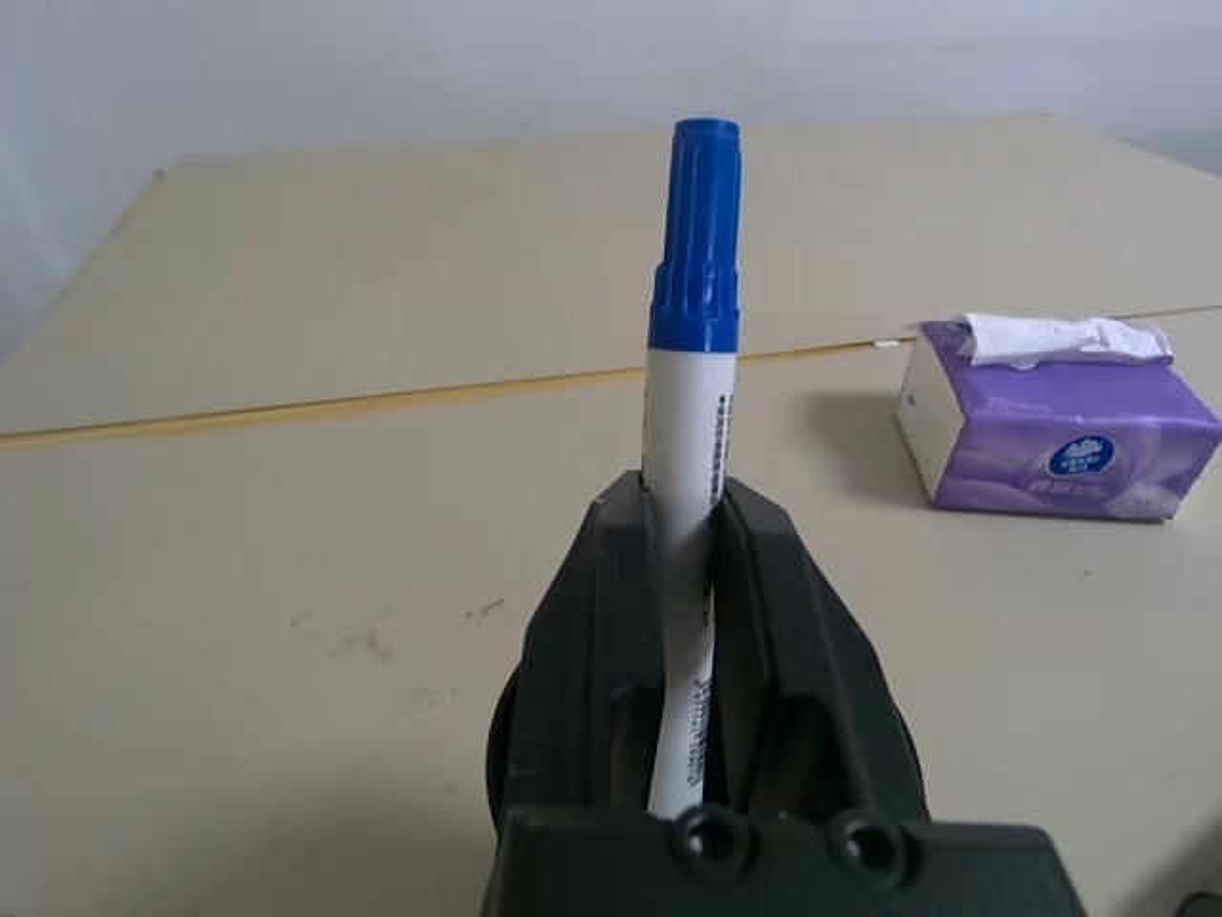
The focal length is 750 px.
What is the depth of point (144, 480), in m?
0.40
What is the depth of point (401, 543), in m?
0.36
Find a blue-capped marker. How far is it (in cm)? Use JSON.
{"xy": [694, 314], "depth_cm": 11.5}
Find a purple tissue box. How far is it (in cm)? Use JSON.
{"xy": [1110, 440], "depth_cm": 34.6}
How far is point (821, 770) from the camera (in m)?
0.08
